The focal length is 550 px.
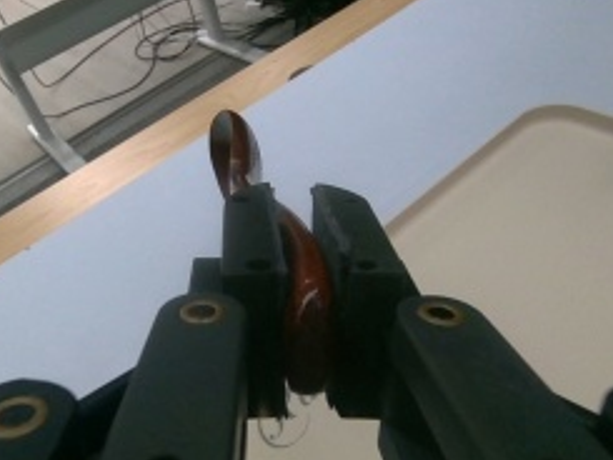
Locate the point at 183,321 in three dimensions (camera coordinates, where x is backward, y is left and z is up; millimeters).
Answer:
(-74, 17, -13)

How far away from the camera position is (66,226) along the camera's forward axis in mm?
457

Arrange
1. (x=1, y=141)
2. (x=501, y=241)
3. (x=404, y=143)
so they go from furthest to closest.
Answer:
(x=1, y=141) → (x=404, y=143) → (x=501, y=241)

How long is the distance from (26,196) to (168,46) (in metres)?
0.957

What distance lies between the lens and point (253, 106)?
546 millimetres

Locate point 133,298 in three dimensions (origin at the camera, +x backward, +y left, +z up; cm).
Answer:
(-38.6, 12.7, -5.0)

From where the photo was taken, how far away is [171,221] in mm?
442

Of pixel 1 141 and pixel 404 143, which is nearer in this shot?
pixel 404 143

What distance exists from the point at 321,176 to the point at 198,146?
5.25 inches

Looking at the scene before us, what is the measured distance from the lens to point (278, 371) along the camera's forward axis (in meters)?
0.088

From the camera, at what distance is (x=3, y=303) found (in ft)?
1.318

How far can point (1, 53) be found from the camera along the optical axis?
62.28 inches

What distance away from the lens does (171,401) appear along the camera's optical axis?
59 millimetres

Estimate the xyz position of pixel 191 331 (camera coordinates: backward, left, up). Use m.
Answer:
(-0.072, 0.016, -0.014)

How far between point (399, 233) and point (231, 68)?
176.0 cm

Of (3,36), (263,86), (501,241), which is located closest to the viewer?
(501,241)

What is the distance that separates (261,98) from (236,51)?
5.175ft

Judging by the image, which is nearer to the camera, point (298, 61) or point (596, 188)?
point (596, 188)

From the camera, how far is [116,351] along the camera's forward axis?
0.356 meters

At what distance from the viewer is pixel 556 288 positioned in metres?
0.343

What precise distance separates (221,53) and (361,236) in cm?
216.7

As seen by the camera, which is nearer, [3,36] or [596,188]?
[596,188]

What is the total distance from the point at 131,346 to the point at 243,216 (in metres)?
0.286
